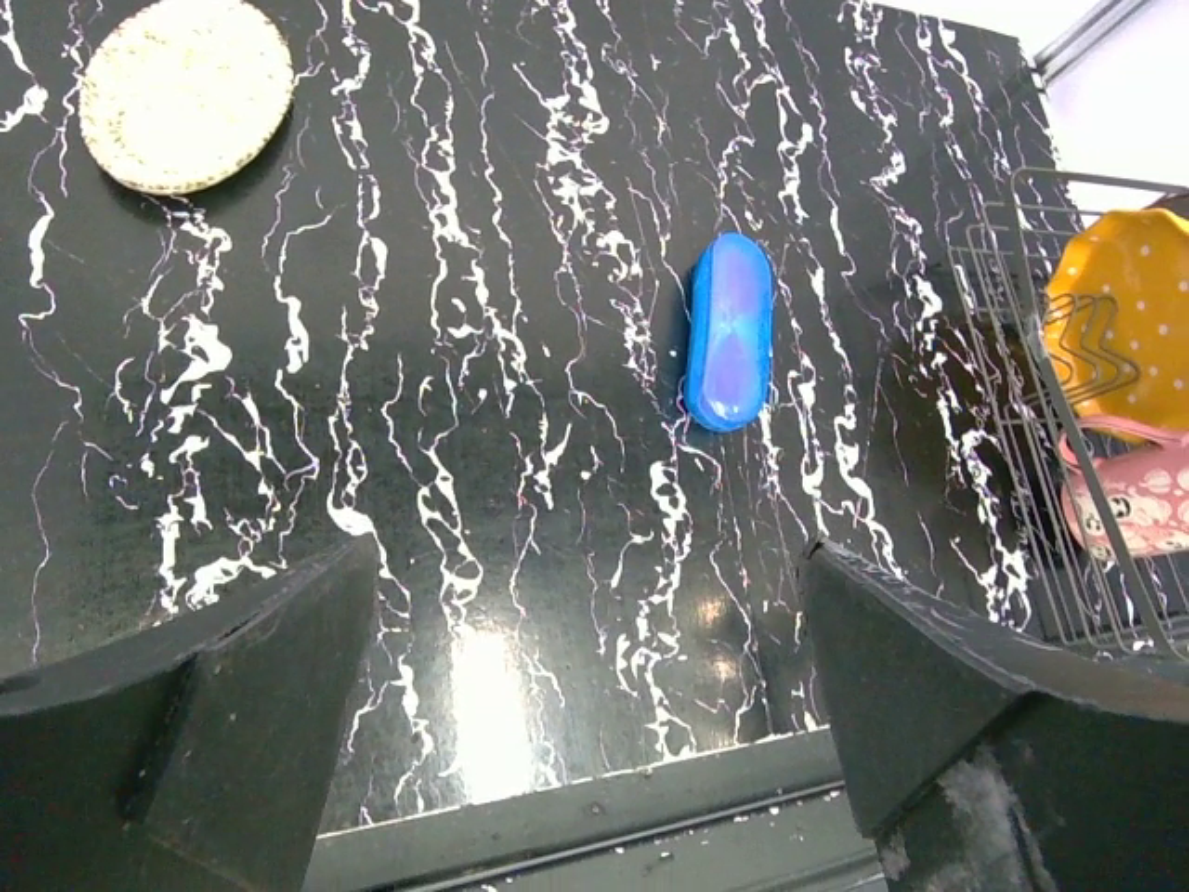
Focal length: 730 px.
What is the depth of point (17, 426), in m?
0.401
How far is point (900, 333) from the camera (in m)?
0.652
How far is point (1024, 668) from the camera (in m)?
0.080
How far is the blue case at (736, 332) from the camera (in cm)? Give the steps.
True size ≈ 6.2 cm
Opposite edges: (691, 330), (769, 335)
Apparent size = √((769 − 691)² + (335 − 330)²) = 78 px
Distance = focal length × true size ÷ apparent size = 730 × 6.2 ÷ 78 = 58.0 cm
